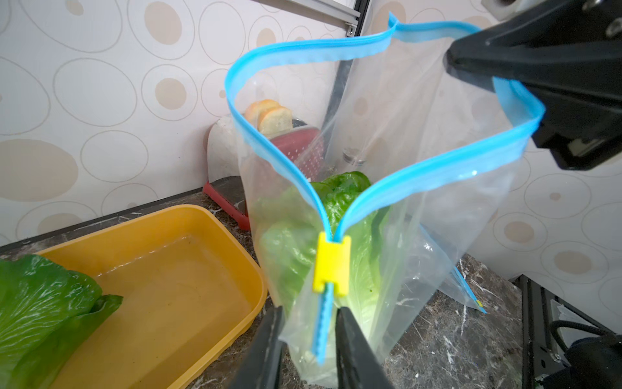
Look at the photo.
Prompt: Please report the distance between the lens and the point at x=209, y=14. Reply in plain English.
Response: About 42.8 cm.

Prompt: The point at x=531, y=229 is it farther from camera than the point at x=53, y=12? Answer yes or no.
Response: yes

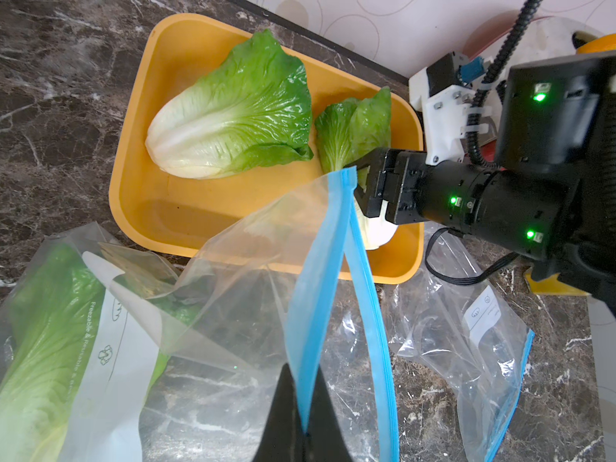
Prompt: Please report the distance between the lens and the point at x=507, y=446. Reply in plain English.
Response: About 43.2 cm.

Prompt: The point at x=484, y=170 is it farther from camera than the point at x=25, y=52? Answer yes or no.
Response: no

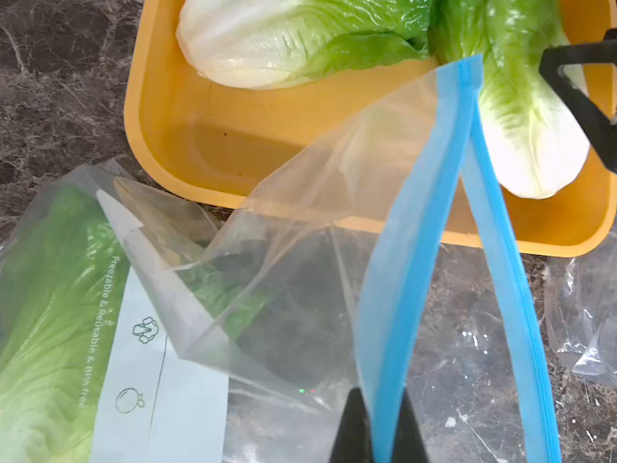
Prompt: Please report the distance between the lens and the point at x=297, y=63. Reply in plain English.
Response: About 27.0 cm.

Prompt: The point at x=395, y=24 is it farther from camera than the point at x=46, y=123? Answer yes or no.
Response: no

